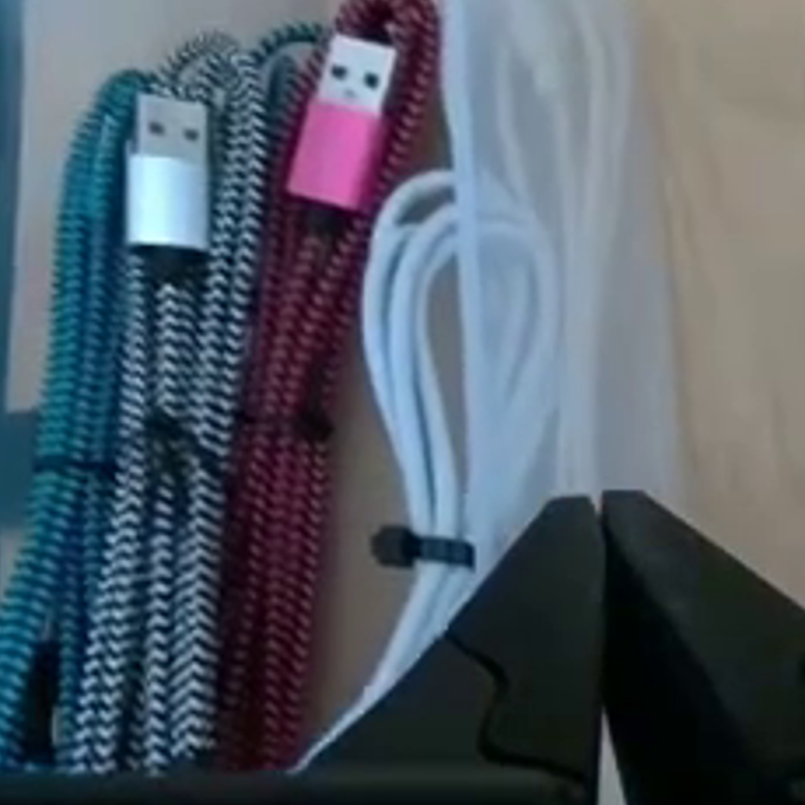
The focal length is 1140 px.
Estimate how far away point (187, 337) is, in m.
0.189
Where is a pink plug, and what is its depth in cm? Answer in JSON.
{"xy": [334, 145], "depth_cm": 19.0}
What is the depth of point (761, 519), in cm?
17.3
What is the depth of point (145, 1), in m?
0.260
